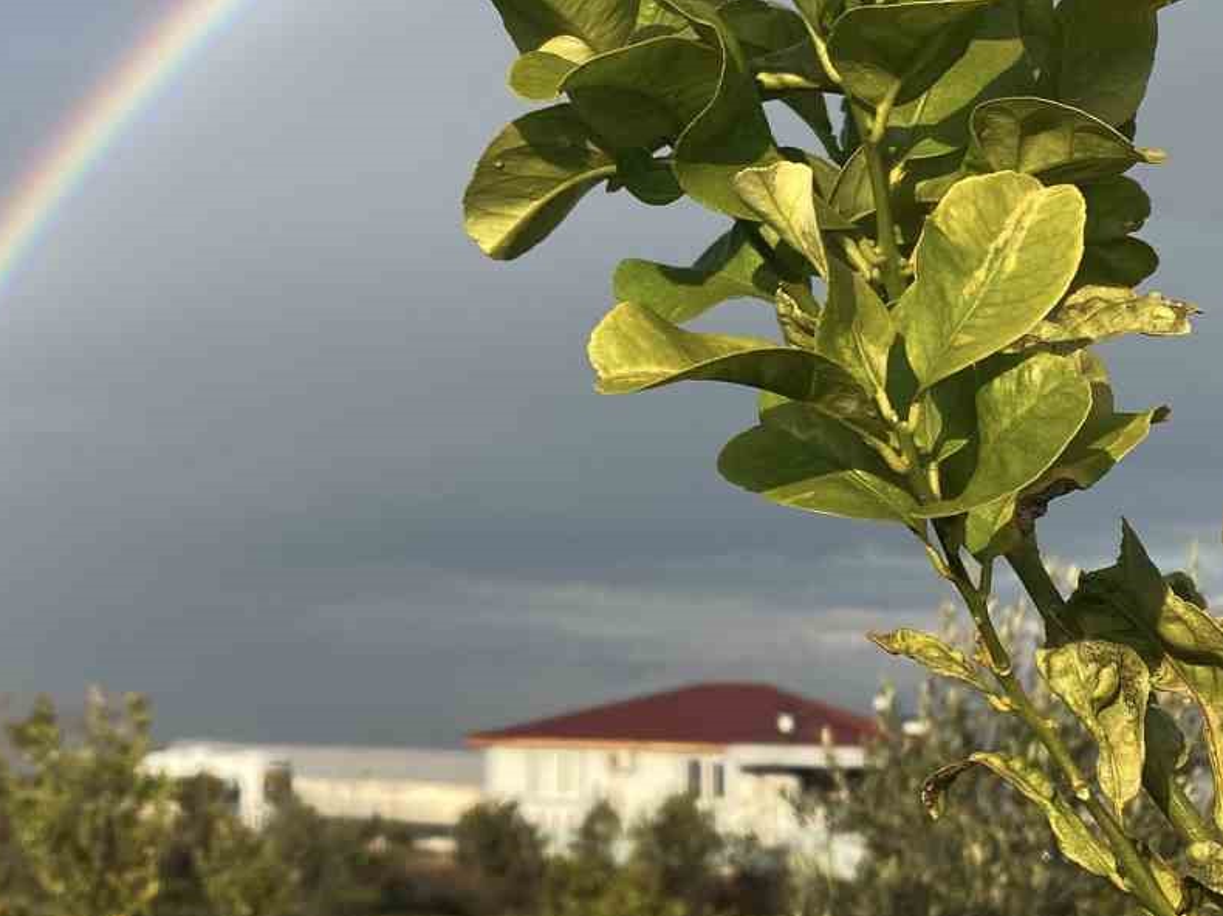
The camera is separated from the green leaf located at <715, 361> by 31 inches.
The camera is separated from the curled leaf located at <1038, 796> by 31 inches.
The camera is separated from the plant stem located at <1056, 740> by 31 inches.
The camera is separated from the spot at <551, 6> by 31 inches.
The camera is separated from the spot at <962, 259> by 31 inches.
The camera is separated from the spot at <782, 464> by 31 inches.
